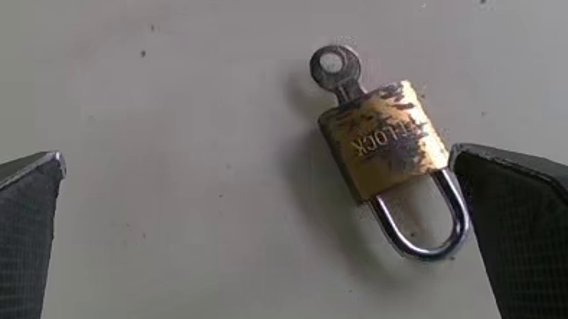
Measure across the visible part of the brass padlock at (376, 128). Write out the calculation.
Actual size ≈ 5.5 cm
Edges: (335, 45), (441, 257)
Apparent size = sqrt((441 - 335)^2 + (257 - 45)^2) = 237 px
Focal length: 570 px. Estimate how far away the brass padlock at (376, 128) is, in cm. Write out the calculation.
Depth = focal length * actual size / apparent size = 570 * 5.5 / 237 = 13.2 cm
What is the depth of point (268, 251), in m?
0.128
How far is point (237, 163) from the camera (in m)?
0.134
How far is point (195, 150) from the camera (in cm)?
13.5
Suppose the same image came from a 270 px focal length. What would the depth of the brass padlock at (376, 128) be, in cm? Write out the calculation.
Depth = focal length * actual size / apparent size = 270 * 5.5 / 237 = 6.3 cm
